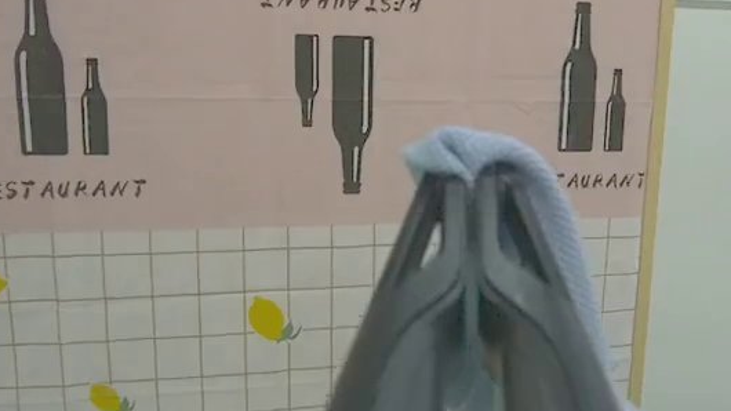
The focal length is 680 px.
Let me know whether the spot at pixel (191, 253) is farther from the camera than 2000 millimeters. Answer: No.
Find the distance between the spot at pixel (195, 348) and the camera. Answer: 816 millimeters.
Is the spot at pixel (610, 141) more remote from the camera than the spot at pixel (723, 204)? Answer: No.
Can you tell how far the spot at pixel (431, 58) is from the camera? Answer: 751 millimeters.
